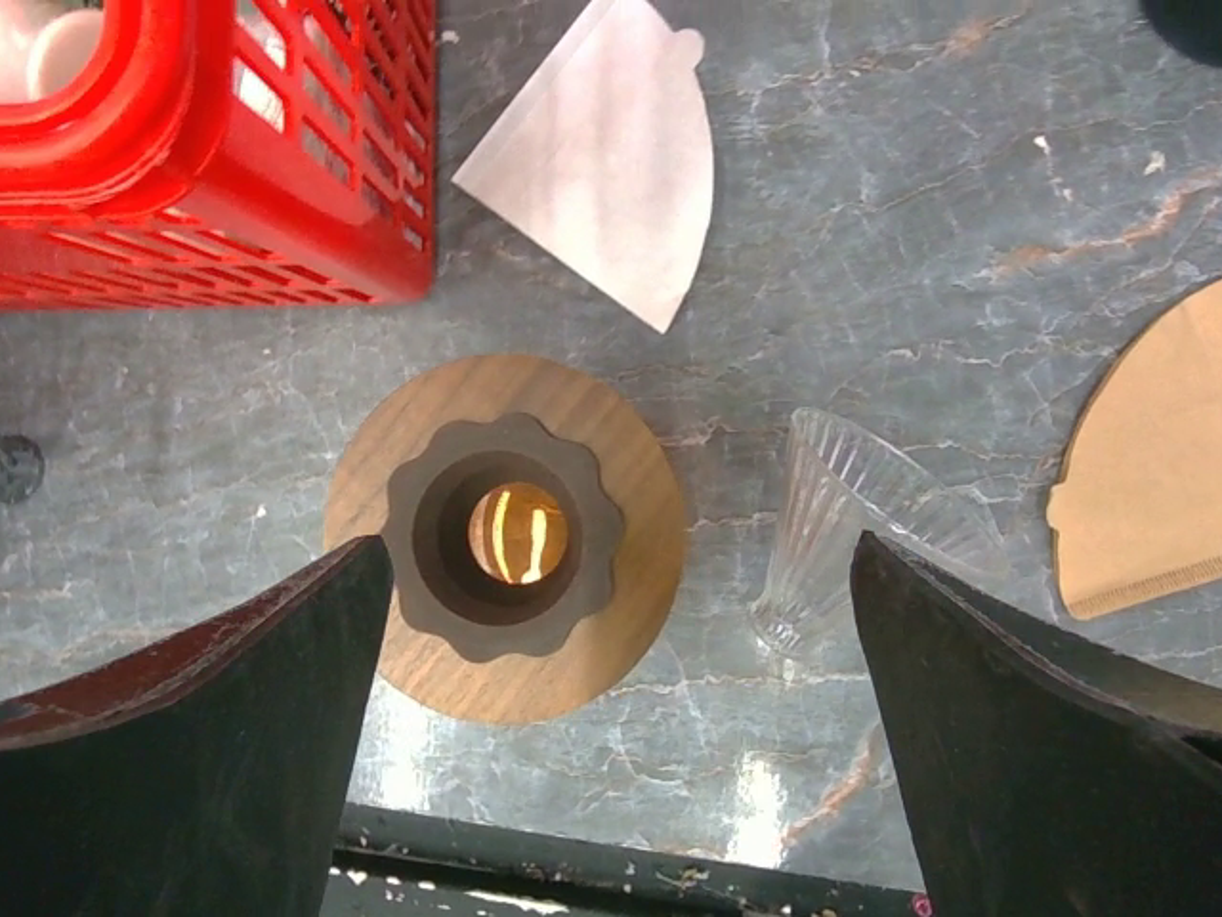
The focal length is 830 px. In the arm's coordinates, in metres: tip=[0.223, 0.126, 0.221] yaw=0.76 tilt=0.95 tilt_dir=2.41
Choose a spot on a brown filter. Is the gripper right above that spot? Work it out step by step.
Brown filter: at (1188, 495)
Spot straight below the gripper: (649, 542)
Error right in the picture: about 0.213 m
Error up in the picture: about 0.013 m
Picture right, in the arm's axes = (cos(yaw), sin(yaw)) = (cos(0.76), sin(0.76)) = (0.725, 0.689)
Picture up, in the arm's axes = (-sin(yaw), cos(yaw)) = (-0.689, 0.725)
Move = error right * picture right + error up * picture up = 0.213 * (0.725, 0.689) + 0.013 * (-0.689, 0.725) = (0.145, 0.156) m
Goal = tip + move = (0.223, 0.126) + (0.145, 0.156) = (0.368, 0.282) m
Length of the move = sqrt(0.145^2 + 0.156^2) = 0.213 m
Lined up (within 0.02 m)? 0.213 >= 0.02, so no
